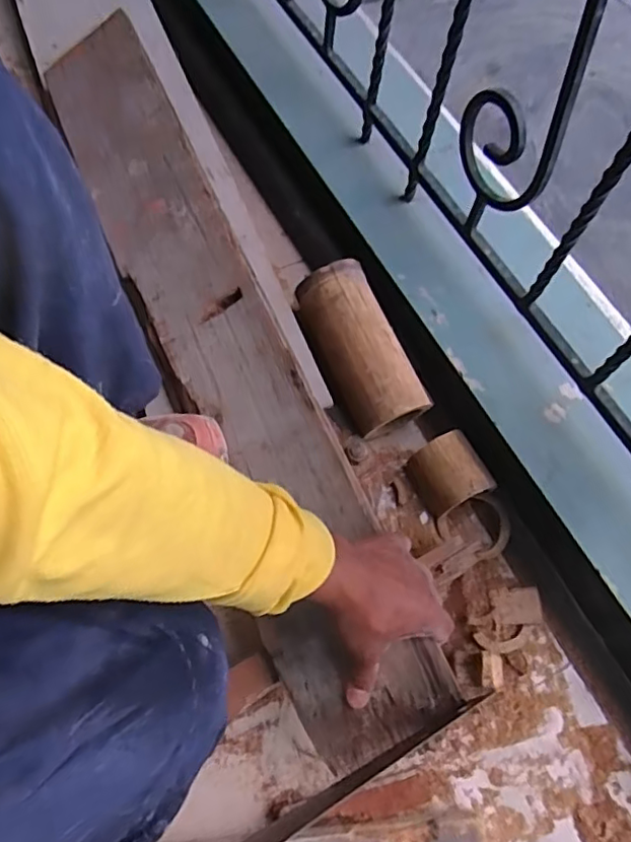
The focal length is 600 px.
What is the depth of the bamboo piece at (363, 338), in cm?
71.2
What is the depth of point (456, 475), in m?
0.665
